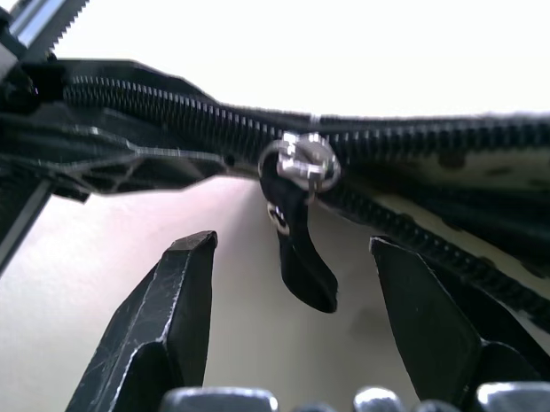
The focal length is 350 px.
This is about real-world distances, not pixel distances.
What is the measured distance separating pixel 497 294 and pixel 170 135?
7.6 centimetres

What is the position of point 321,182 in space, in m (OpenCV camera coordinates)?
(0.009, -0.005, 0.069)

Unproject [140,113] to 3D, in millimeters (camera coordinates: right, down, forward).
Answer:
(-32, -22, 84)

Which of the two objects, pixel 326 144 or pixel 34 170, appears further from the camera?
pixel 34 170

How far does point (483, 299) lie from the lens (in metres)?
0.07

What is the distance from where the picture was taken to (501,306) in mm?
66

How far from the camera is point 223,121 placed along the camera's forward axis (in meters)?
0.07

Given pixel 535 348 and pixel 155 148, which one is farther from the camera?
pixel 155 148

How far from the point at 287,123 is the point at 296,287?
0.04 meters

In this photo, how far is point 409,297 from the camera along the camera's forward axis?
0.08 m

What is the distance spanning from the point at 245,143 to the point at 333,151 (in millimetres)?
19

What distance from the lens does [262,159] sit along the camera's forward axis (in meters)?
0.07

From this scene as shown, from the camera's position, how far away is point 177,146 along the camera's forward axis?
0.08 metres

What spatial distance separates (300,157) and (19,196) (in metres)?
0.08

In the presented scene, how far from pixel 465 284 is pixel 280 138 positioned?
0.154 feet

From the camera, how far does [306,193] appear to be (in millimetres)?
72

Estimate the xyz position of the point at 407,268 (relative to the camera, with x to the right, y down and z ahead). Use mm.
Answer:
(31, 15, 83)

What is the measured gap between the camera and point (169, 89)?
0.08 metres

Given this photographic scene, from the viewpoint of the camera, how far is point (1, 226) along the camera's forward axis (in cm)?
9.0
